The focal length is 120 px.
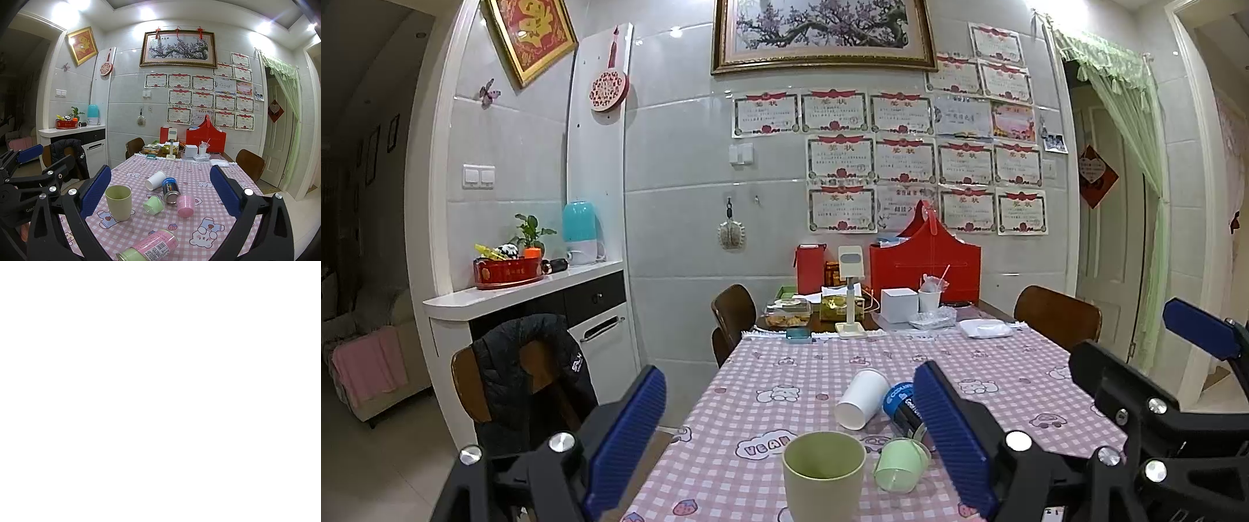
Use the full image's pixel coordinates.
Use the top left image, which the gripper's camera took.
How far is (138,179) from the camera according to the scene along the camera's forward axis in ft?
1.978

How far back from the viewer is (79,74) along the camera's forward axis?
1324 mm

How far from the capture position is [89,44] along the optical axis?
4.209 feet

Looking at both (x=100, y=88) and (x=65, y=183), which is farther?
(x=100, y=88)

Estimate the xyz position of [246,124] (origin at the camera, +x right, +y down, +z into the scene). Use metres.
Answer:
(1.061, -0.085, 1.243)

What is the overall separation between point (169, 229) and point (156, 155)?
2.383 feet

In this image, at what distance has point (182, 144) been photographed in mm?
1307

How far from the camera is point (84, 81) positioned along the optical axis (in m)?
1.452

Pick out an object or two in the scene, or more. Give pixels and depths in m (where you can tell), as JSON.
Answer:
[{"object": "pink cup", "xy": [186, 204], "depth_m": 0.344}, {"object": "small green cup", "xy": [153, 204], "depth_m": 0.348}, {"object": "pink can", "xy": [148, 247]}, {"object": "blue can", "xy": [170, 190], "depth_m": 0.420}, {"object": "white paper cup", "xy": [154, 180], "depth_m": 0.512}]

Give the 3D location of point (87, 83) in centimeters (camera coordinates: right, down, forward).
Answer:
(-106.6, -70.3, 152.5)

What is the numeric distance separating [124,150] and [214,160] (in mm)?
1180

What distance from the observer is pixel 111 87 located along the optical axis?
1574mm

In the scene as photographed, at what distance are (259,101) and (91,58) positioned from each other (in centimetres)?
245.2

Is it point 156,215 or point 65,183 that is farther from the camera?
point 65,183

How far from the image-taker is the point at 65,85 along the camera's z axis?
1126mm

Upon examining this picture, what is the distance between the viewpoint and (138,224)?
0.299 meters

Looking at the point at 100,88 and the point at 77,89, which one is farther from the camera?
the point at 100,88

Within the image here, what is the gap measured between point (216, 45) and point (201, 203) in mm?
1722
